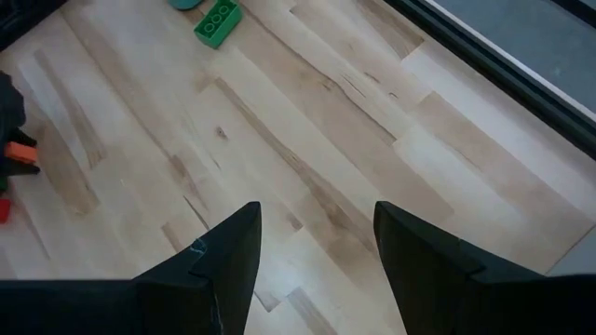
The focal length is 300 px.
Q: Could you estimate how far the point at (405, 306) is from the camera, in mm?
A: It's about 85 millimeters away.
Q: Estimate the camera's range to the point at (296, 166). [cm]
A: The camera is 35.6 centimeters from the point at (296, 166).
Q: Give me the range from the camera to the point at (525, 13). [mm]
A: Roughly 1265 millimeters from the viewpoint.
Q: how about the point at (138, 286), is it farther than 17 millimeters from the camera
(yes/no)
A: yes
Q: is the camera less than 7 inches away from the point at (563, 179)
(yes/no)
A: no
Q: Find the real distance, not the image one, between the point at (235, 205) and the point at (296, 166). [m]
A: roughly 0.085 meters
